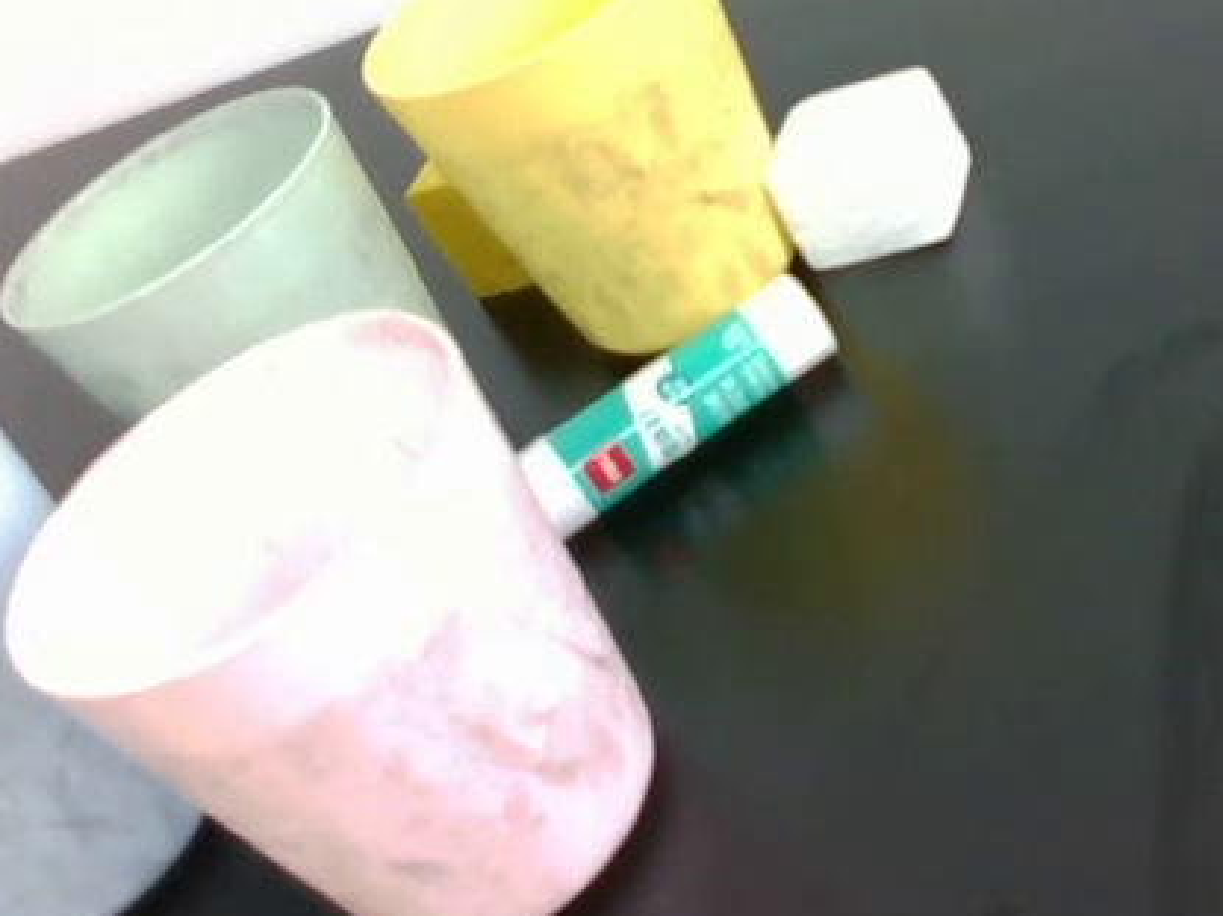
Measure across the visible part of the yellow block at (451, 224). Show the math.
Physical size: about 3.7 cm
Edge pixels: (414, 180), (507, 290)
Size in pixels = sqrt((507 - 414)^2 + (290 - 180)^2) = 144 px
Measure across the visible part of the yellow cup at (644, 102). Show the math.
Physical size: about 6.5 cm
Edge pixels: (479, 213), (736, 42)
Size in pixels = sqrt((736 - 479)^2 + (213 - 42)^2) = 309 px
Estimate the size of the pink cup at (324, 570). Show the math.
Physical size: about 10.5 cm
Edge pixels: (132, 430), (642, 801)
Size in pixels = sqrt((642 - 132)^2 + (801 - 430)^2) = 631 px
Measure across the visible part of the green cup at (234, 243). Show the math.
Physical size: about 7.6 cm
Edge pixels: (5, 319), (374, 197)
Size in pixels = sqrt((374 - 5)^2 + (319 - 197)^2) = 389 px
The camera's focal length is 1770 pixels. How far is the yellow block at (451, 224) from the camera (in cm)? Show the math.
Depth = focal length * physical size / size in pixels = 1770 * 3.7 / 144 = 45.5 cm
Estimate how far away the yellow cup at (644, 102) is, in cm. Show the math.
Depth = focal length * physical size / size in pixels = 1770 * 6.5 / 309 = 37.2 cm
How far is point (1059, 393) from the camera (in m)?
0.328
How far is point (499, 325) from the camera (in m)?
0.437
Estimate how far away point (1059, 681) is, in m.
0.279
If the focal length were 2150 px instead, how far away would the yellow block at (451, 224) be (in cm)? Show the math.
Depth = focal length * physical size / size in pixels = 2150 * 3.7 / 144 = 55.2 cm
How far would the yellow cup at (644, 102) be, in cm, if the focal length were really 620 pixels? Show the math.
Depth = focal length * physical size / size in pixels = 620 * 6.5 / 309 = 13.0 cm
